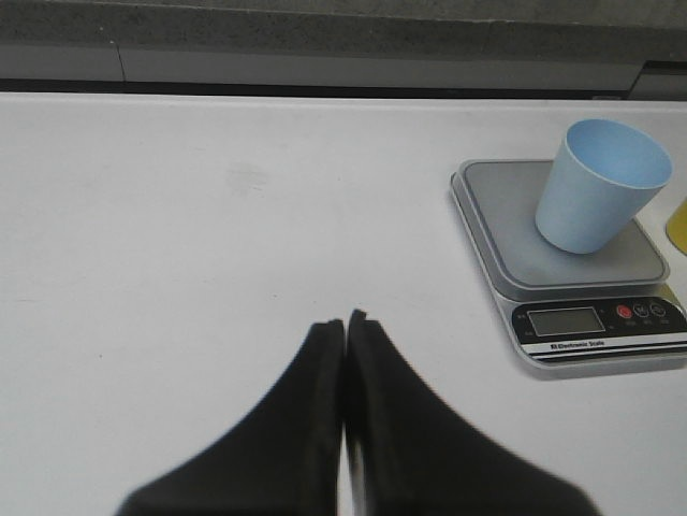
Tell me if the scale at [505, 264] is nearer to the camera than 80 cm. yes
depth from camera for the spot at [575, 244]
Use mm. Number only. 403
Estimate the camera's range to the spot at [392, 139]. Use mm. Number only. 552
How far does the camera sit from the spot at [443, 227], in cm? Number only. 47.2
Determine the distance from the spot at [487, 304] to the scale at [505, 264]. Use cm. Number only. 3.8
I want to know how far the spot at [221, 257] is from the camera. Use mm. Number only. 422
